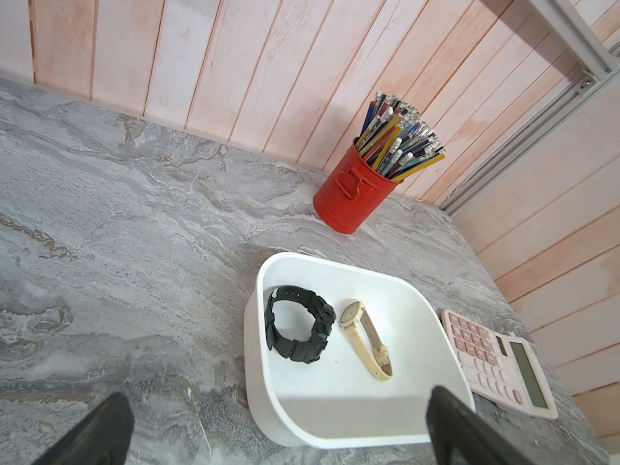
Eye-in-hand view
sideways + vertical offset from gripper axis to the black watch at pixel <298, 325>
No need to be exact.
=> Right: 2 centimeters; down: 15 centimeters.
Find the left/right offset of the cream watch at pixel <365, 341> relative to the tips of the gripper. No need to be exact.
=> Right: 11 centimeters.
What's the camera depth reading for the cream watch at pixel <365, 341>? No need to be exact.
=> 36 centimeters.
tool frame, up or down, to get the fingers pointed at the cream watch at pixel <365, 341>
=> Down.
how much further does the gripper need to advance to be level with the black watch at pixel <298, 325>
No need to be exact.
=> 19 centimeters.
